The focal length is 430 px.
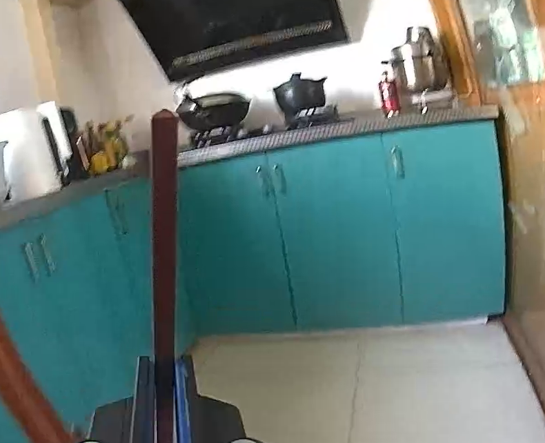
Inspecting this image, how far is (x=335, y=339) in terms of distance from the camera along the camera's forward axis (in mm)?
1592

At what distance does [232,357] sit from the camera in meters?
1.578

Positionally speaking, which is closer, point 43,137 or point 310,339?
point 43,137

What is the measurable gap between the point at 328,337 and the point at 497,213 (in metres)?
0.797

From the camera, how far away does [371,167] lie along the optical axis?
1422mm

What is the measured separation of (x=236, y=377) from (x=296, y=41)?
4.605ft

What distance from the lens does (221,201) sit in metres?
1.557

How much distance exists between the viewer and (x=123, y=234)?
127.6 cm

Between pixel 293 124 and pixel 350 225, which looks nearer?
pixel 350 225

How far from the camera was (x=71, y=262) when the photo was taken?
1.019m

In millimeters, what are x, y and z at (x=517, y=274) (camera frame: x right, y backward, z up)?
(879, -1313, -157)

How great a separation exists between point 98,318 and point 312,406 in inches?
27.49

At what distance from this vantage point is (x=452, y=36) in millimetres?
1633

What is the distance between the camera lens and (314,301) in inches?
62.29

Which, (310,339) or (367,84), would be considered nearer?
(310,339)

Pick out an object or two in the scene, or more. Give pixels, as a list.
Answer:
- dark chopstick [163, 256]

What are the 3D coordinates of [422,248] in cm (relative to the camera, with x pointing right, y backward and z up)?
(54.0, -145.2, -8.2)

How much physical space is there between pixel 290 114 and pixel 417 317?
0.917 meters
